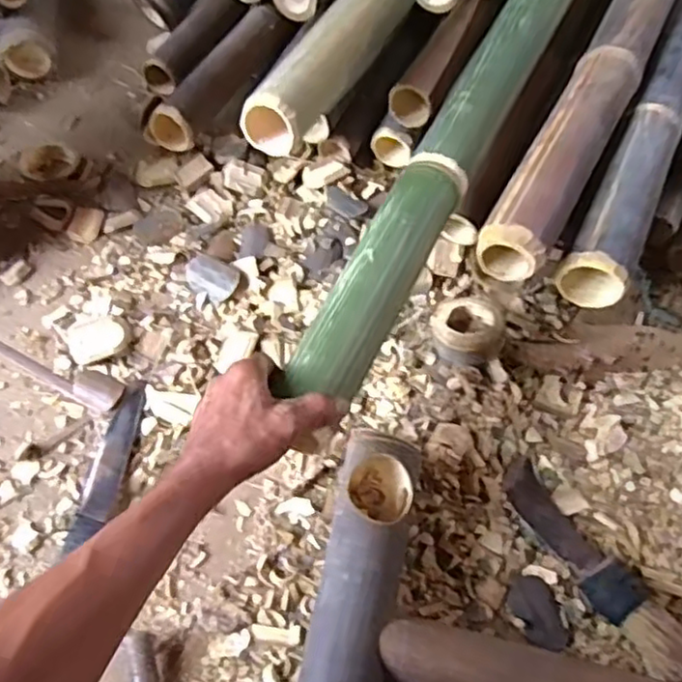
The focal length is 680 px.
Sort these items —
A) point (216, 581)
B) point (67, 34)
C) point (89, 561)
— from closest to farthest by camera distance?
point (89, 561)
point (216, 581)
point (67, 34)

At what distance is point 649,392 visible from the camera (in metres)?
0.79

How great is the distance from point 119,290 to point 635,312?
1.977 feet

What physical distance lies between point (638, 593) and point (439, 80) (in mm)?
570

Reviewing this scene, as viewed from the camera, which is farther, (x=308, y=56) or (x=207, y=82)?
(x=207, y=82)

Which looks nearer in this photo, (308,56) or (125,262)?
(308,56)

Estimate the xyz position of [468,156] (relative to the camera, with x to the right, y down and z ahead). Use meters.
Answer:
(0.124, -0.185, 0.714)

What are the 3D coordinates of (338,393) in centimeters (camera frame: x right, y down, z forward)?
(-0.5, 4.4, 56.8)

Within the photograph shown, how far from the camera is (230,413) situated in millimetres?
499

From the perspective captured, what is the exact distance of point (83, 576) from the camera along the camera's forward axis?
38.4 cm

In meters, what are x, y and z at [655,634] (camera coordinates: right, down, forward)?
(0.278, 0.264, 0.644)

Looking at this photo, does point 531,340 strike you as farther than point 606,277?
Yes

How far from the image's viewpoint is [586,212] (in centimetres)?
71.6

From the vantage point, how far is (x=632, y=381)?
79.6 centimetres

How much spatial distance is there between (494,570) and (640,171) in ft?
1.41

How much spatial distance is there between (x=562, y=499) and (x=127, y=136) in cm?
68.8

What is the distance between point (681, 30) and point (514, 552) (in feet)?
2.10

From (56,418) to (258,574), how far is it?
0.27 m

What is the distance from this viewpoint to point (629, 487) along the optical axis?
738 millimetres

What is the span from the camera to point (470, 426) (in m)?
0.74

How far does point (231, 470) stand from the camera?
0.47 m

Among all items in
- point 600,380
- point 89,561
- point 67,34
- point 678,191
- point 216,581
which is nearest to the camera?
point 89,561

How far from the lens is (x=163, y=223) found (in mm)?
831
